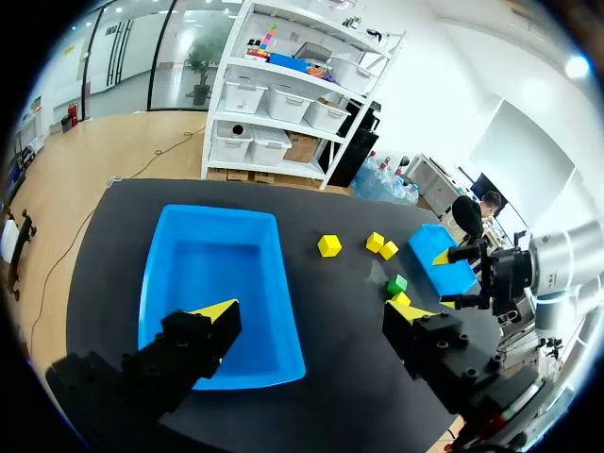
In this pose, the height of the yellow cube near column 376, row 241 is 0.029 m.
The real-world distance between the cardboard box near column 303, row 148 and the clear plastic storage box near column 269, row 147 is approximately 0.354 m.
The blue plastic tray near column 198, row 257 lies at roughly 0.267 m from the camera.
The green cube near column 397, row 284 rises 0.031 m from the table.
